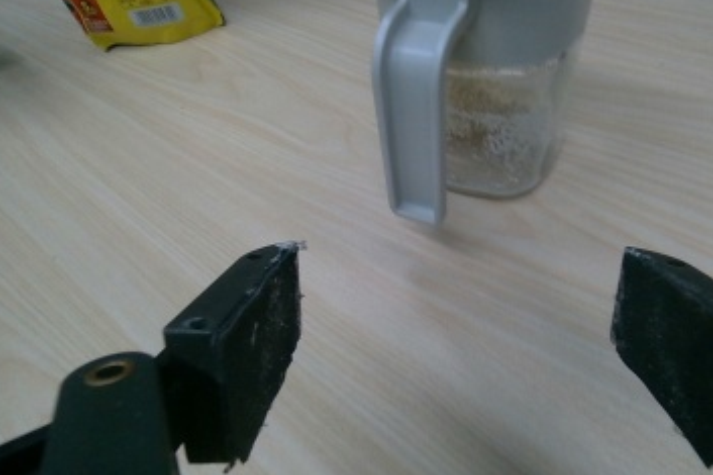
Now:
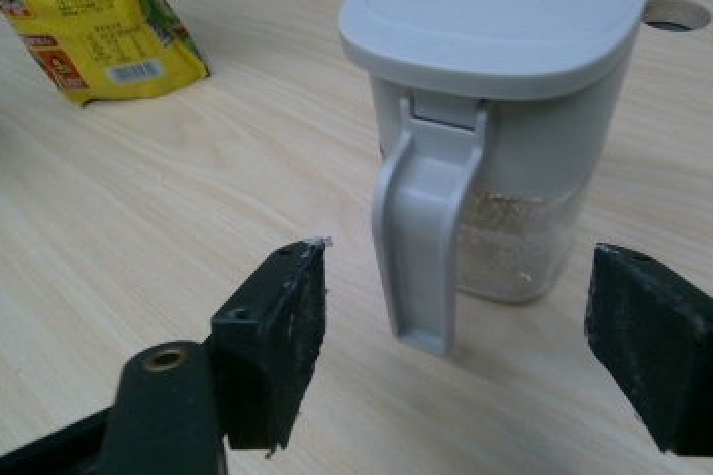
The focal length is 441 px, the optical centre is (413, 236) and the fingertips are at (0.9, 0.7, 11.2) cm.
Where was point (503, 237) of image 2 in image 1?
[491, 118]
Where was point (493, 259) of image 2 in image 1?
[483, 146]
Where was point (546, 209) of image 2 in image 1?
[528, 83]
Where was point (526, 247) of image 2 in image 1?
[511, 129]
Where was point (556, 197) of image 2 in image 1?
[538, 68]
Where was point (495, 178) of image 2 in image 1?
[481, 50]
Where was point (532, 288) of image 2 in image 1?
[520, 180]
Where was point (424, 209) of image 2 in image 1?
[415, 63]
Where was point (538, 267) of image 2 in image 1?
[524, 155]
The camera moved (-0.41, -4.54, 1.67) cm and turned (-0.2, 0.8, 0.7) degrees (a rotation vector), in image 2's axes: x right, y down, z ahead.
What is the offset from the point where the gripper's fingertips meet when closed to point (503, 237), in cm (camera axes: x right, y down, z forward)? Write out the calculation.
In image 1: (491, 118)
Lens distortion: small
With the camera's turn undone = (491, 118) rotated by (0.2, -0.8, -0.7) degrees = (483, 116)
Shift in y = 116 - 237 = -121 px
Pixels from centre = 116 - 236 = -120 px
Depth = (focal length * move down - pixels from centre * move ahead) / shift = (441 * (-4.54) - (-120) * 1.67) / (-121) = (-2002.14 - (-200.4)) / (-121) = -1801.74 / (-121) = 14.9 cm
Right of the camera = (x - centre x) * depth / focal length = (503 - 413) * 14.9 / 441 = 3.0 cm
Down from the camera = (y - centre y) * depth / focal length = (237 - 236) * 14.9 / 441 = 0.0 cm
Offset = (right, down, depth) - fingertips = (3.0, 0.0, 14.9) - (0.9, 0.7, 11.2) = (2.1, -0.7, 3.7) cm
If I closed now, would that point be between the fingertips? no
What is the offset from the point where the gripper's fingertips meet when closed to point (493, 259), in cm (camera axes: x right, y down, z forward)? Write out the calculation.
In image 1: (483, 146)
Lens distortion: small
With the camera's turn undone = (483, 146) rotated by (0.2, -0.8, -0.7) degrees = (476, 144)
Shift in y = 144 - 259 = -115 px
Pixels from centre = 144 - 236 = -92 px
Depth = (focal length * move down - pixels from centre * move ahead) / shift = (441 * (-4.54) - (-92) * 1.67) / (-115) = (-2002.14 - (-153.64)) / (-115) = -1848.5 / (-115) = 16.1 cm
Right of the camera = (x - centre x) * depth / focal length = (493 - 413) * 16.1 / 441 = 2.9 cm
Down from the camera = (y - centre y) * depth / focal length = (259 - 236) * 16.1 / 441 = 0.8 cm
Offset = (right, down, depth) - fingertips = (2.9, 0.8, 16.1) - (0.9, 0.7, 11.2) = (2.0, 0.1, 4.9) cm
If I closed now, would that point be between the fingertips? no
